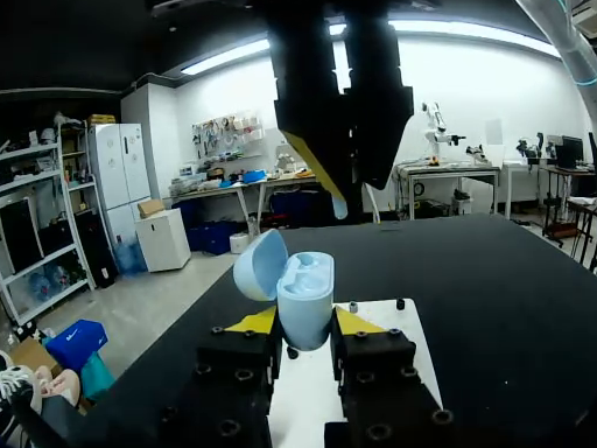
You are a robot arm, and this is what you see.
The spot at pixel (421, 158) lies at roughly 2.62 m from the camera.
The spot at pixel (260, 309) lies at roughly 0.34 m from the camera.
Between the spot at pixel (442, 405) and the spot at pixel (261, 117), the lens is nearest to the spot at pixel (442, 405).
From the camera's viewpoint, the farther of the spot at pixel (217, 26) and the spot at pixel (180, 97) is the spot at pixel (180, 97).
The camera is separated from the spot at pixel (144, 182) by 2.93 m.
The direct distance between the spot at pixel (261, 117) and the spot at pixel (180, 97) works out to 1.58 m.
